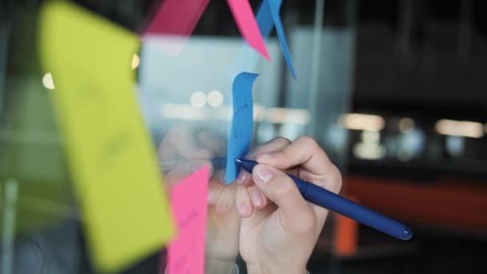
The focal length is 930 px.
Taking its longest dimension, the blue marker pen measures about 13.3 cm.
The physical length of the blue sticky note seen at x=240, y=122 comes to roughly 7.4 cm.
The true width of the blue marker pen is 1.1 cm.
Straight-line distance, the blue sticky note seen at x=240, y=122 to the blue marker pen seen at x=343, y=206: 9.3 cm.
